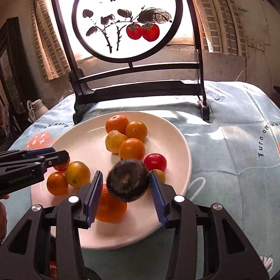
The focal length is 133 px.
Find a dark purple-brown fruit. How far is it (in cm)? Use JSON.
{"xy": [127, 183], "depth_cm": 10.6}
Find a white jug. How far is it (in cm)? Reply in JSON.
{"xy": [36, 108], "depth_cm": 79.6}
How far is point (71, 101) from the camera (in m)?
0.539
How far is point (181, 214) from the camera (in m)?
0.061
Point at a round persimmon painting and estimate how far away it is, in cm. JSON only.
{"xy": [132, 30], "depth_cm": 22.6}
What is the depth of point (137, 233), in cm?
10.0
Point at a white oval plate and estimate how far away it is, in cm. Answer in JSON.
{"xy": [85, 147], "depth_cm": 26.0}
